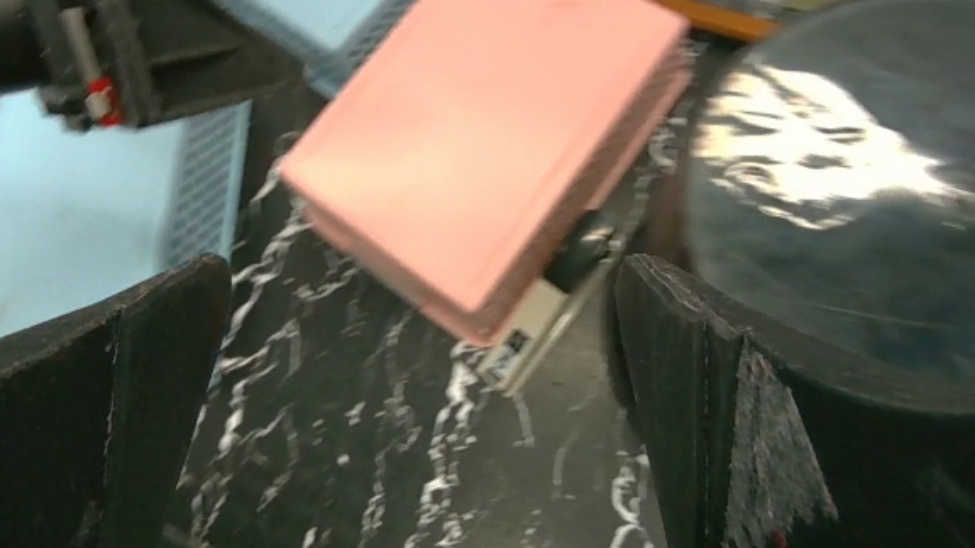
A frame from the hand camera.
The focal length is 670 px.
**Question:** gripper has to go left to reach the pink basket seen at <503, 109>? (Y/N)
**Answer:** N

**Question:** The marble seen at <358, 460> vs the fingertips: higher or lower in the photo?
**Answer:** lower

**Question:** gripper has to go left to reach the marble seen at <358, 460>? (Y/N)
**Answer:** Y

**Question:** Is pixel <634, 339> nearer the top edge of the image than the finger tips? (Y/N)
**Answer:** N

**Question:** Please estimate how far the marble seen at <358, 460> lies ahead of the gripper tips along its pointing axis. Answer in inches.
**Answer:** 3.2 in

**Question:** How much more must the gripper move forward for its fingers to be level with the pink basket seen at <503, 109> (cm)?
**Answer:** 27.2 cm

